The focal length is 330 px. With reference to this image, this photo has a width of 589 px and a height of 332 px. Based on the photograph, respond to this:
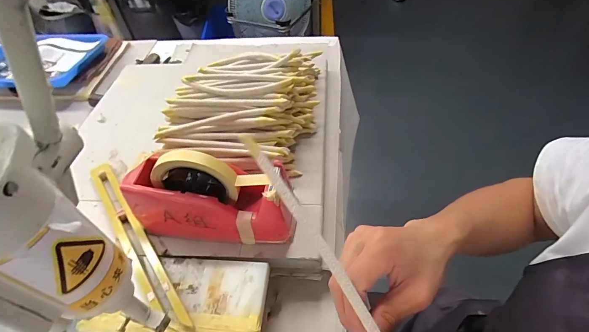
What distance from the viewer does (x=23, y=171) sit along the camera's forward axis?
0.179 m

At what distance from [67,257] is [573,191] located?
0.421m

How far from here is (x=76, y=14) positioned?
188.7 centimetres

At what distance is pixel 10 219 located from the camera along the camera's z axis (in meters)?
0.173

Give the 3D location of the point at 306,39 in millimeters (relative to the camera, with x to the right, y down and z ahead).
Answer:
(33, -328, 848)

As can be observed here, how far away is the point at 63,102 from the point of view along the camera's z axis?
2.429 ft

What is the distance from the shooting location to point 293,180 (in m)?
0.487

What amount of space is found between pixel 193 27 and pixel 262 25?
27.55 inches

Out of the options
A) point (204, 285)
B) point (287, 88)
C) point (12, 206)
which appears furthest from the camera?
point (287, 88)

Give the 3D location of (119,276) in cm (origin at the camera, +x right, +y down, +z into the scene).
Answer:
(-13.3, 8.4, 25.4)

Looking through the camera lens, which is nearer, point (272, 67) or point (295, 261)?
point (295, 261)

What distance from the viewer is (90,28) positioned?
1.989 metres

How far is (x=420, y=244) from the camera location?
282 mm

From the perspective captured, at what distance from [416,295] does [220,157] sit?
31.3 cm

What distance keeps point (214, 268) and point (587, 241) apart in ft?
1.247

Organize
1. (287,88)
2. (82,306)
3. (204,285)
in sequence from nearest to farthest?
(82,306) < (204,285) < (287,88)

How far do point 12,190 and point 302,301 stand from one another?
348 mm

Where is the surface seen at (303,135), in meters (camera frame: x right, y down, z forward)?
(0.016, -0.051, 0.545)

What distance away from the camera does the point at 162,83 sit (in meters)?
0.684

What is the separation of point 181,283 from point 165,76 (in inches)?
18.14

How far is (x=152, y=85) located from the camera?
2.234 ft

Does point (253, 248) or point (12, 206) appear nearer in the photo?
point (12, 206)

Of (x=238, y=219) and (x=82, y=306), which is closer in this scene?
(x=82, y=306)
